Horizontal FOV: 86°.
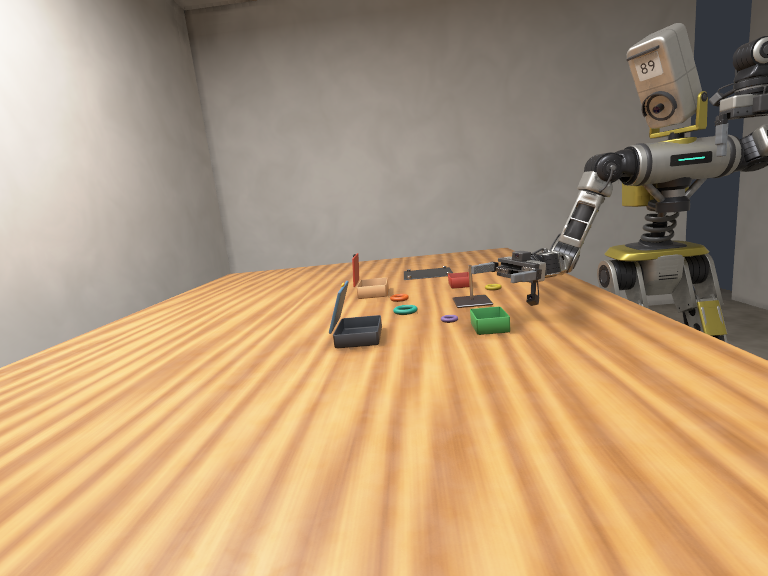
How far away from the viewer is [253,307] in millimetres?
1545

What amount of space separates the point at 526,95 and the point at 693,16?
1.371 m

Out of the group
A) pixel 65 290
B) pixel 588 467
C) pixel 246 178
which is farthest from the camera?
pixel 246 178

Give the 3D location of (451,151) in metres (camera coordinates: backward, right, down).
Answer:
(-3.500, 0.576, -1.165)

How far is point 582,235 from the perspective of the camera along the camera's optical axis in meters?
1.312

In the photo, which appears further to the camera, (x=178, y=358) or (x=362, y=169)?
(x=362, y=169)

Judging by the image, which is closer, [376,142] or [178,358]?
[178,358]

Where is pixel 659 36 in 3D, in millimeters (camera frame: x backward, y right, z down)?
(-1124, 755, -689)

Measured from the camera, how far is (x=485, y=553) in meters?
0.384

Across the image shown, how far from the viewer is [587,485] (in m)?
0.457

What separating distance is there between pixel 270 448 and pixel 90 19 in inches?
111.60

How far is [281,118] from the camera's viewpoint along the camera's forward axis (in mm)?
3509

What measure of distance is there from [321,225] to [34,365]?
271.2 centimetres

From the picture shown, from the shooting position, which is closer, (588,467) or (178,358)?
(588,467)

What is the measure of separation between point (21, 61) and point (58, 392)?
180.6 centimetres

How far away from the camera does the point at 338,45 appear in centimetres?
337.2

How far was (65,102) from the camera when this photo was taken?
6.764 ft

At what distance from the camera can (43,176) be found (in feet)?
6.221

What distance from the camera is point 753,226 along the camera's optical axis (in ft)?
10.916

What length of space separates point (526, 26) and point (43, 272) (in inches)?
143.58

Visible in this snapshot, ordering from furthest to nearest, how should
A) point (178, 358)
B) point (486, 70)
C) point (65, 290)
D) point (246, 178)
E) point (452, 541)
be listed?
point (246, 178) > point (486, 70) > point (65, 290) > point (178, 358) > point (452, 541)

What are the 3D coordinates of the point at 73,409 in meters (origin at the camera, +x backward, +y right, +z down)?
(-0.799, -0.606, 0.237)

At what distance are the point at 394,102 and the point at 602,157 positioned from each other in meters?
2.550
